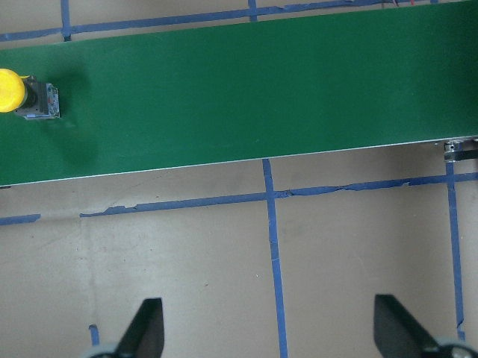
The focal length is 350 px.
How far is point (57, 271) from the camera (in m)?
0.457
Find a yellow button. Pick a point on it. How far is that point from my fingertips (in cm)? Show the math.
Where the fingertips would meet: at (266, 303), depth ≈ 16.0 cm
Yellow button: at (11, 92), depth ≈ 30.8 cm
Ahead = object depth - fingertip depth = 30.8 - 16.0 = 14.8 cm
Right of the fingertips ≈ -21.6 cm
Down from the fingertips ≈ -13.5 cm
Straight-line distance = sqrt(ahead^2 + right^2 + down^2) = sqrt(14.8^2 + (-21.6)^2 + (-13.5)^2) = 29.5 cm
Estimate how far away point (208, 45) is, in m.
0.383
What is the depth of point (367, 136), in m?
0.378
